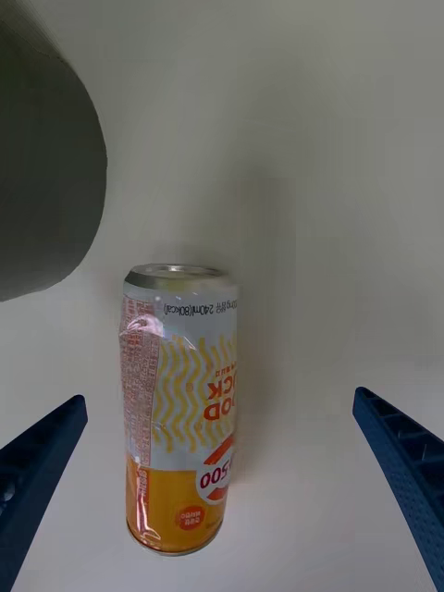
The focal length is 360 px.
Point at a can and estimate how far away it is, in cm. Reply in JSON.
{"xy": [181, 412], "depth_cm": 15.6}
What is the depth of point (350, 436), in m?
0.173
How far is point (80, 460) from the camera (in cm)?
25.8
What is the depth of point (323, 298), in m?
0.168
